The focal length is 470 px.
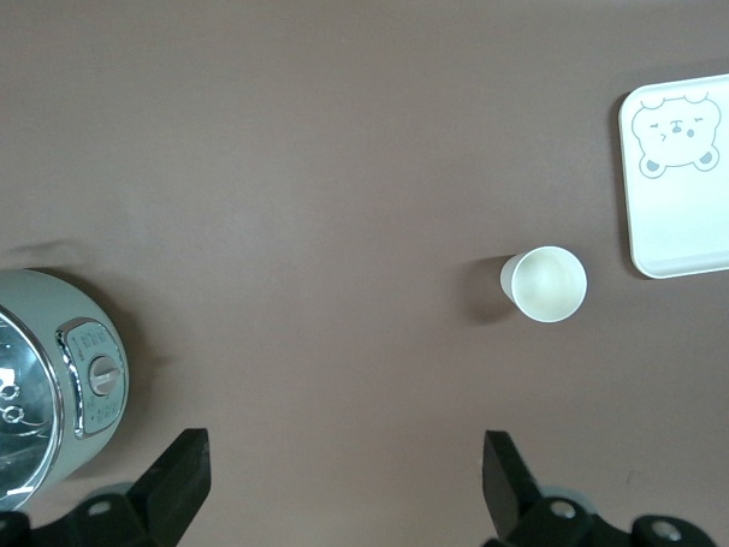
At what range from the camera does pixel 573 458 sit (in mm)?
562

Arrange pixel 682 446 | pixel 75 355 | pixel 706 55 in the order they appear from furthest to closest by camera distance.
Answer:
1. pixel 682 446
2. pixel 706 55
3. pixel 75 355

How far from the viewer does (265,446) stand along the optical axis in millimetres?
571

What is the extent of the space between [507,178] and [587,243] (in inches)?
4.85

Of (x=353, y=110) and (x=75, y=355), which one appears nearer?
(x=75, y=355)

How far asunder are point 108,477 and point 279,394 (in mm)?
241

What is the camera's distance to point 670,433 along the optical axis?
0.56m

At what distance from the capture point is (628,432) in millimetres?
557

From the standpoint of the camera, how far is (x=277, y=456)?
22.51 inches

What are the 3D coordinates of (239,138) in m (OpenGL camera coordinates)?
(-0.144, 0.156, -0.543)

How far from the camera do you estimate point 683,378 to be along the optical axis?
55.1 cm

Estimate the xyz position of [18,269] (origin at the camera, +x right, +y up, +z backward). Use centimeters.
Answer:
(-39.3, 0.4, -53.5)

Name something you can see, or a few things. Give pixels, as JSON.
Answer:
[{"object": "glass lid", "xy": [46, 396]}]

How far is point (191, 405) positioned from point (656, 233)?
592 millimetres

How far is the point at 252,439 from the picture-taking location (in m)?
0.57

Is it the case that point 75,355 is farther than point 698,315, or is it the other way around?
point 698,315

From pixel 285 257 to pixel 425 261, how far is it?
164 millimetres

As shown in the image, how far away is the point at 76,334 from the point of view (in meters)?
0.47
